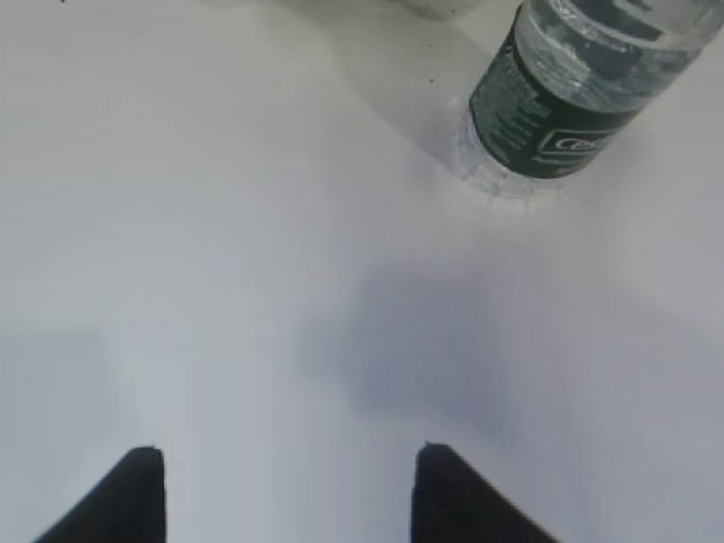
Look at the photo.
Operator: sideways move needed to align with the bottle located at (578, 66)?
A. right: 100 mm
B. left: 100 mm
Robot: A.
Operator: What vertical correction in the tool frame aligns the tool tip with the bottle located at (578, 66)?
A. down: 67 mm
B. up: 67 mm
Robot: B.
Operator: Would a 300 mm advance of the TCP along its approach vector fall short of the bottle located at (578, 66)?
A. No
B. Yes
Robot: A.
